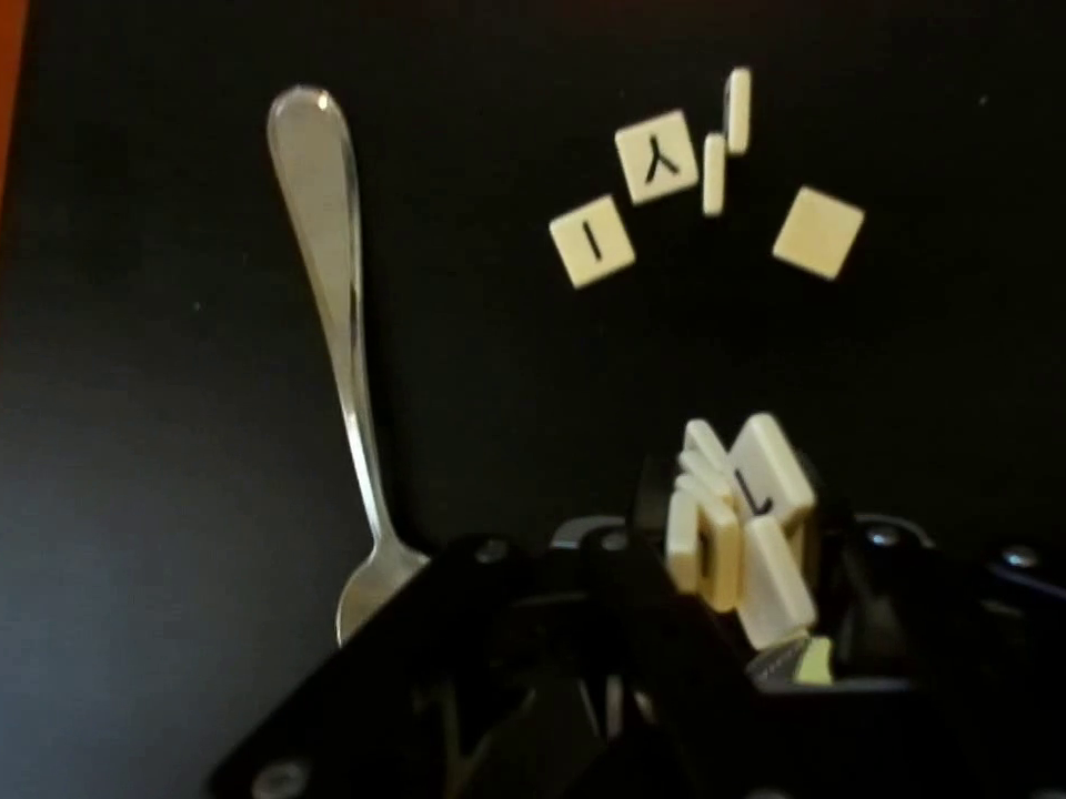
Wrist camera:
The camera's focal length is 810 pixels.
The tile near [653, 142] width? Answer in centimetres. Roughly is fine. 2 centimetres
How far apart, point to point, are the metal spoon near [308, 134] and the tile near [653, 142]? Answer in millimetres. 96 millimetres
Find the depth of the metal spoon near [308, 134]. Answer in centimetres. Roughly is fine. 23 centimetres
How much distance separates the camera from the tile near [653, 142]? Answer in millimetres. 217 millimetres
